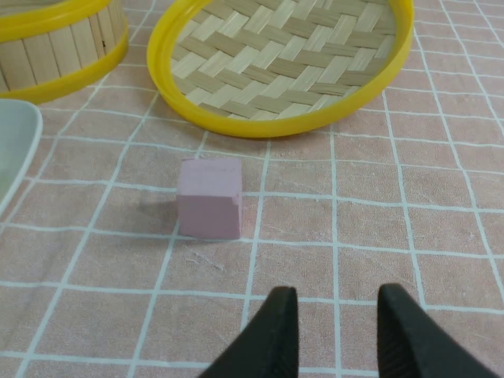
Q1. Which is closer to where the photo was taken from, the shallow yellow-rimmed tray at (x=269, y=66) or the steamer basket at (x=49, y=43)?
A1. the steamer basket

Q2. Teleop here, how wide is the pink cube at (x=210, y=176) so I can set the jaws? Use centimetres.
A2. roughly 3.5 cm

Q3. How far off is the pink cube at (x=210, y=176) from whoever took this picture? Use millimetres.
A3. roughly 273 mm

